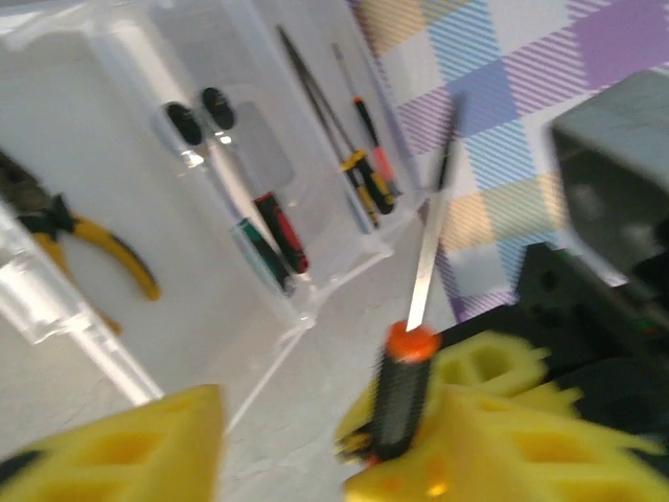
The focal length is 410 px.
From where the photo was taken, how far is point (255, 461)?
0.357 meters

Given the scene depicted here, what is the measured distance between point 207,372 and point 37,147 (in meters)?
0.204

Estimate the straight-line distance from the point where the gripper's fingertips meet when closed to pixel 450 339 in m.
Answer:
0.051

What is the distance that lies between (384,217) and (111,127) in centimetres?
22.6

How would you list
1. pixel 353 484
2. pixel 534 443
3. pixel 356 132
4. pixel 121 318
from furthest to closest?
pixel 356 132 > pixel 121 318 > pixel 353 484 > pixel 534 443

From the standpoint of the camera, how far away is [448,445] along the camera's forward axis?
0.342 ft

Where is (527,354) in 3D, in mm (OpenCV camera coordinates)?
(57, 29, 116)

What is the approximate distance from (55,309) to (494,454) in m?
0.222

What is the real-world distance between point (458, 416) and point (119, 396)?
0.891 feet

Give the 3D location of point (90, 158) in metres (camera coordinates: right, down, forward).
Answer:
(-0.172, -0.068, 0.294)

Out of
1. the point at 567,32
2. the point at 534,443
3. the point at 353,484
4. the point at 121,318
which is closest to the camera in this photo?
the point at 534,443

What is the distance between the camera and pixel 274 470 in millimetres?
369

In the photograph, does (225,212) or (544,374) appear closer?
(544,374)

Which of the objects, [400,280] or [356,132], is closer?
[356,132]

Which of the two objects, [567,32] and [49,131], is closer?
[49,131]

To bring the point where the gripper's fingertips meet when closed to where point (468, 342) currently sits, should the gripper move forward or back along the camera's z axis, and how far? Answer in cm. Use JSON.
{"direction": "forward", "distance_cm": 3.2}

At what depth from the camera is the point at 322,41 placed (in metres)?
0.343

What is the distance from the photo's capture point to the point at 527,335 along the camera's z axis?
0.396ft

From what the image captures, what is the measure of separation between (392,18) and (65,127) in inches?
21.04

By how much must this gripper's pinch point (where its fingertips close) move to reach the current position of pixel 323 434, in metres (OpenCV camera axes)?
(-0.006, 0.152, 0.327)

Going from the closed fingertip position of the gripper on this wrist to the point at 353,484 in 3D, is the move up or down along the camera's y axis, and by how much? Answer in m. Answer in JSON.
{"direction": "down", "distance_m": 0.027}

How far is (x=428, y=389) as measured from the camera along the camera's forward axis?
98 mm

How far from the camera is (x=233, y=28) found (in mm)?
296

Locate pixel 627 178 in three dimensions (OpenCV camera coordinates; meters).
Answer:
(0.060, -0.015, 0.082)

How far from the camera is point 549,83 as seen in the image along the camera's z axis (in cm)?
55.2

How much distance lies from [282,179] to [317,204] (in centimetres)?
3.6

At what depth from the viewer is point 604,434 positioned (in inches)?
2.66
